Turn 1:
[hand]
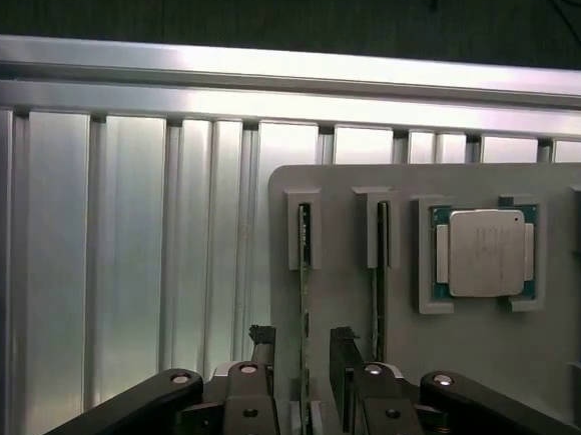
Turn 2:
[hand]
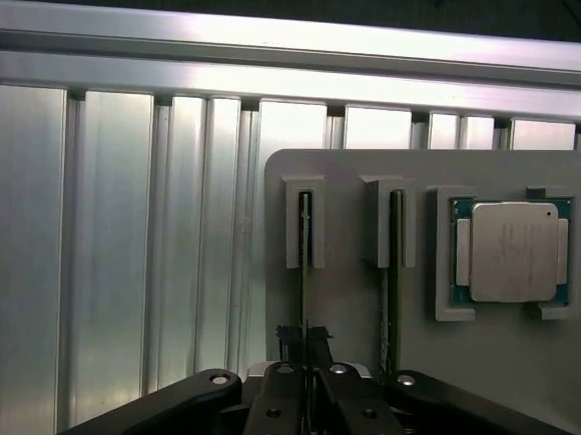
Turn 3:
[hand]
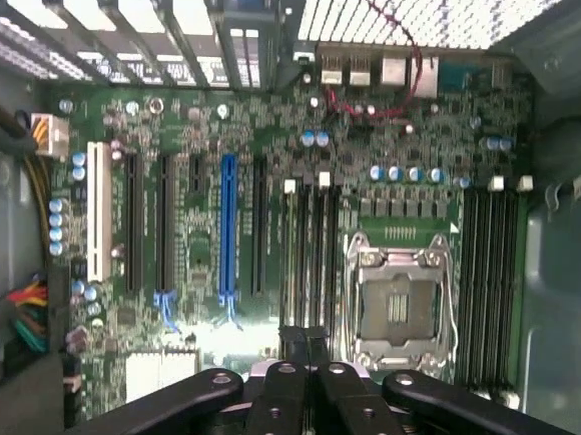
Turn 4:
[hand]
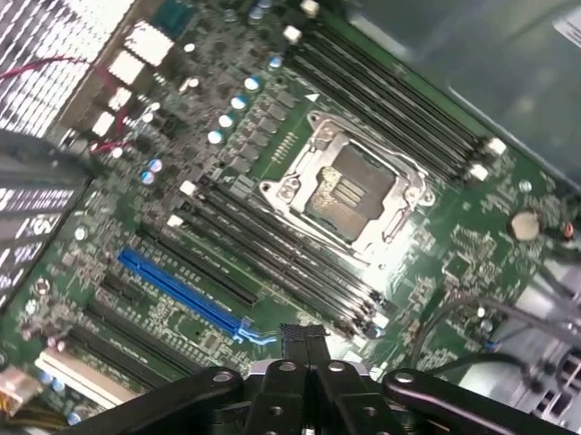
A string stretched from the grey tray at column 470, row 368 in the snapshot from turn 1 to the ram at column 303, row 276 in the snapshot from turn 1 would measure eleven centimetres.
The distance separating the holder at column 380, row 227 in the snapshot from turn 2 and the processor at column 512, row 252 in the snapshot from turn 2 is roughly six centimetres.
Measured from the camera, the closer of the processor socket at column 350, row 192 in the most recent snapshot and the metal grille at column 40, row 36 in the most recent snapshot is the metal grille.
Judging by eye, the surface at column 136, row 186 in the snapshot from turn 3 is twenty-five centimetres from the camera.
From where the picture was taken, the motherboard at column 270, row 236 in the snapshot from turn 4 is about twenty-six centimetres away.
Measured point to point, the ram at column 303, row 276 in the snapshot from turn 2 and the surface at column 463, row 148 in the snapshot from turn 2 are ten centimetres apart.
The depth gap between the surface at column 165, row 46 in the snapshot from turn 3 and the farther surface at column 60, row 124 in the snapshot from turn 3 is five centimetres.
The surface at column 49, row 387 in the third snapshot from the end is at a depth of eighteen centimetres.
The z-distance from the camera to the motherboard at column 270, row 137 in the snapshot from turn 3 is twenty-six centimetres.
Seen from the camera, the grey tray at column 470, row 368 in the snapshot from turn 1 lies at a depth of twenty-one centimetres.
